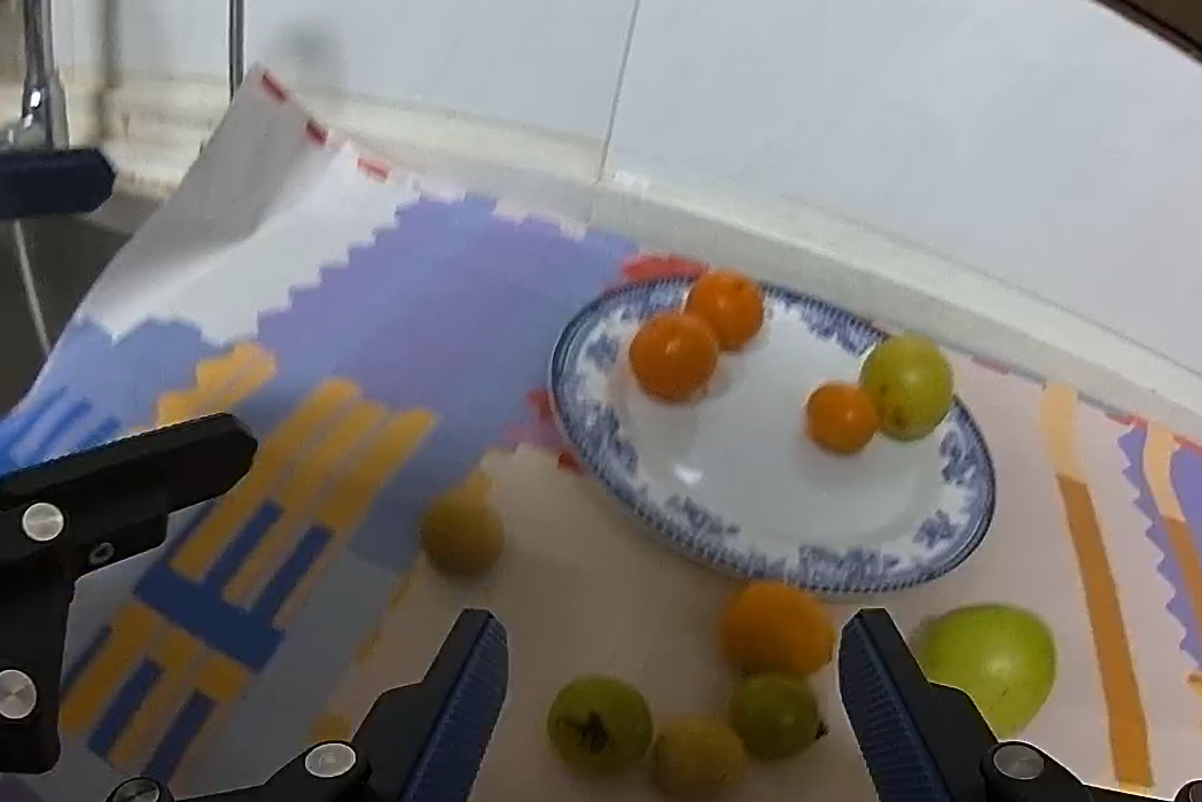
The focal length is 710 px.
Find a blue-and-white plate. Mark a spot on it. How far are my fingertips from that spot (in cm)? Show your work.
Where the fingertips would meet: at (679, 625), depth ~ 12.9 cm
Blue-and-white plate: at (723, 473), depth ~ 29.9 cm
Forward = object depth - fingertip depth = 29.9 - 12.9 = 17.0 cm
Right of the fingertips ~ 2.0 cm
Down from the fingertips ~ -1.9 cm
Straight-line distance = sqrt(forward**2 + right**2 + down**2) = sqrt(17.0**2 + 2.0**2 + (-1.9)**2) = 17.2 cm
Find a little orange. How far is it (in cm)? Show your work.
Location: (730, 302)
Opposite edges: (701, 277), (756, 332)
Span in the image = sqrt((756 - 701)**2 + (332 - 277)**2) = 78 px
Real span ~ 4.0 cm
Depth = focal length * real span / span in the image = 710 * 4.0 / 78 = 36.4 cm
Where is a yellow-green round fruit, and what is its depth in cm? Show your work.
Location: (907, 380)
Opposite edges: (887, 339), (931, 431)
Span in the image = sqrt((931 - 887)**2 + (431 - 339)**2) = 102 px
Real span ~ 4.9 cm
Depth = focal length * real span / span in the image = 710 * 4.9 / 102 = 34.1 cm
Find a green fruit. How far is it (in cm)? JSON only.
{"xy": [997, 654], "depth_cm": 20.4}
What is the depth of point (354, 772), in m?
0.070
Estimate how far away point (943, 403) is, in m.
0.327
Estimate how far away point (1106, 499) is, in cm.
35.6
